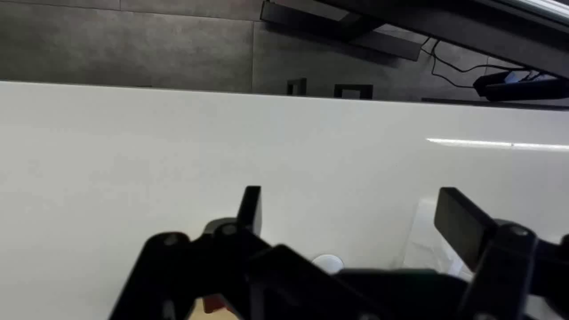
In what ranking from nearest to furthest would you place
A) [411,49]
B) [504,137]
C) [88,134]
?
1. [88,134]
2. [504,137]
3. [411,49]

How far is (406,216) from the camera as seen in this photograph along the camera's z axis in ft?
1.481

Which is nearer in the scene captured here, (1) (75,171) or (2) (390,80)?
(1) (75,171)

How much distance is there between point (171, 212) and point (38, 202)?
0.160 m

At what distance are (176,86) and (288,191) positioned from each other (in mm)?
1114

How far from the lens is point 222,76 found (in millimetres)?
1385

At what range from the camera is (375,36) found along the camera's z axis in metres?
1.365

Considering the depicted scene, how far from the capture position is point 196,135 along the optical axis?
1.328 ft

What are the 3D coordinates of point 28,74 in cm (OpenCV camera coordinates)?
(-104.1, -35.3, 131.7)

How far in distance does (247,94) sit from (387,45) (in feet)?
3.800

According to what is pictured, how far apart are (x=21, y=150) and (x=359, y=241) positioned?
1.446 feet

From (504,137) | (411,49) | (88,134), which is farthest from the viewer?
(411,49)

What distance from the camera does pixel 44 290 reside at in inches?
16.86

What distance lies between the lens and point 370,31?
1.241 meters

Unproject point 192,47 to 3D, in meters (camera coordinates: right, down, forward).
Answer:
(-0.390, -0.472, 1.352)

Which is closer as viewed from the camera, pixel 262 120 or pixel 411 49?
pixel 262 120

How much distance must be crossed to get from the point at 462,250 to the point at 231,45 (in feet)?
4.490

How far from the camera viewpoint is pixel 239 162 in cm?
41.6

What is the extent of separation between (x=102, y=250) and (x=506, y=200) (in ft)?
1.811

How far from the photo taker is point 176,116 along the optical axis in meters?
0.399

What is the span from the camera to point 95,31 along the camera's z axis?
130.6 centimetres

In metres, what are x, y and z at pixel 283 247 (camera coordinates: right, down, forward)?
(-0.001, 0.026, 0.098)

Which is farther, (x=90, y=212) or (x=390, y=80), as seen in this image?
(x=390, y=80)
